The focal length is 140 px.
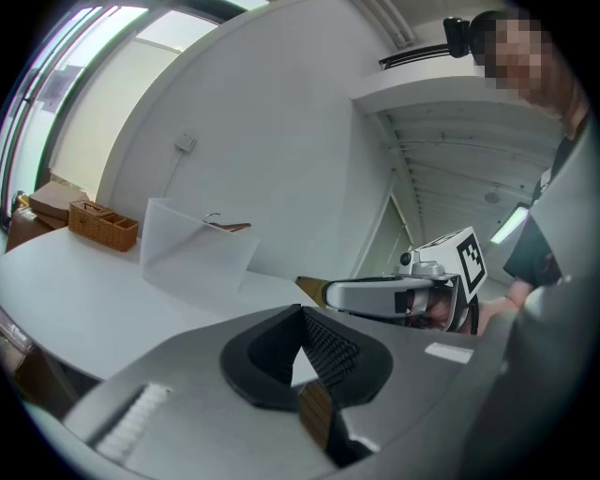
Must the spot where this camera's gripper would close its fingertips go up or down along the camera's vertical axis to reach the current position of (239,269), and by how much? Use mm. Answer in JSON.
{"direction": "down", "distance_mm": 59}

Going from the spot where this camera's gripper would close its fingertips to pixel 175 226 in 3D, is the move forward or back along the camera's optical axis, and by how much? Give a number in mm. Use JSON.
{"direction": "forward", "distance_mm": 202}

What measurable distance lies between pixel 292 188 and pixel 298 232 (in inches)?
13.13

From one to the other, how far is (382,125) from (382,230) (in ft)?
5.69

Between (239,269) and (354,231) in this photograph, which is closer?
(239,269)

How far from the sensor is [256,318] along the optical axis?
0.08 meters

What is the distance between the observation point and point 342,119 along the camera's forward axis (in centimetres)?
101.5

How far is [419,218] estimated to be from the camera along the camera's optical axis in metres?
2.90

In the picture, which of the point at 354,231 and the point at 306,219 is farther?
the point at 354,231

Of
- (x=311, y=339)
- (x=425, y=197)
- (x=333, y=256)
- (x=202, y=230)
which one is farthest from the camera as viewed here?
(x=425, y=197)

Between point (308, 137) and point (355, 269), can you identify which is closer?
point (308, 137)

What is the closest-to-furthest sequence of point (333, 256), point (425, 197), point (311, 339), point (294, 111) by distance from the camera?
1. point (311, 339)
2. point (294, 111)
3. point (333, 256)
4. point (425, 197)

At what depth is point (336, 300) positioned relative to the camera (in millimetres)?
118

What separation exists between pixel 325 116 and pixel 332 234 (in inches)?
40.95

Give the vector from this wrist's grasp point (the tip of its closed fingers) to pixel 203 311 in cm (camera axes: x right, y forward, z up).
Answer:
(-29.3, 23.1, -16.4)

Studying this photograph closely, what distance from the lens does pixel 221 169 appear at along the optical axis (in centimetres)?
68.7

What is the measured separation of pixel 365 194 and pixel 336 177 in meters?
0.52

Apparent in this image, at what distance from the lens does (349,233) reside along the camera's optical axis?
1492 millimetres

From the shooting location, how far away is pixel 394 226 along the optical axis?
2714mm

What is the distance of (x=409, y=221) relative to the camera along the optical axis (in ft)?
9.73

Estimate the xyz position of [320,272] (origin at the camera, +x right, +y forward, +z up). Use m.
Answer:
(0.195, 1.396, -0.347)

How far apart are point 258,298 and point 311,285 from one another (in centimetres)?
88.4

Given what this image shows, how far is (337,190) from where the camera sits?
1.21 meters

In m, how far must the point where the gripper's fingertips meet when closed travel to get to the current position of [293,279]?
1.16

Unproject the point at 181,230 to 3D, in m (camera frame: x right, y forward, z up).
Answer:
(-0.328, 0.321, 0.022)

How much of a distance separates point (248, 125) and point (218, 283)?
2.838 ft

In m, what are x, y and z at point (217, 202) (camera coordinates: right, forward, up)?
(-0.474, 0.730, 0.207)
